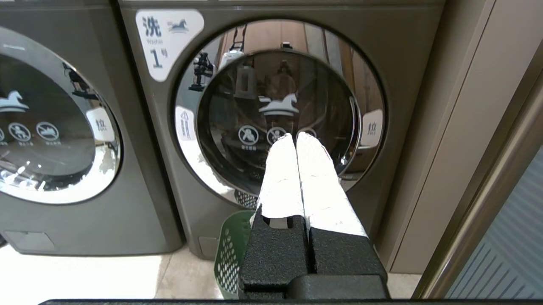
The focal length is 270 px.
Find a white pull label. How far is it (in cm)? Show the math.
Location: (372, 119)
Endpoints: (369, 147), (373, 110)
Apparent size = sqrt((373 - 369)^2 + (147 - 110)^2) = 37 px
Physical size ≈ 9.5 cm
Depth = focal length * physical size / apparent size = 270 * 9.5 / 37 = 69.3 cm
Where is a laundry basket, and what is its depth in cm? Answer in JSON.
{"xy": [236, 225], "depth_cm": 82.4}
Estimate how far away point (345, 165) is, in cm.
73.3
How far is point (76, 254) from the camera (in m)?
1.02
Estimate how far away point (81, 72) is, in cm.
64.8
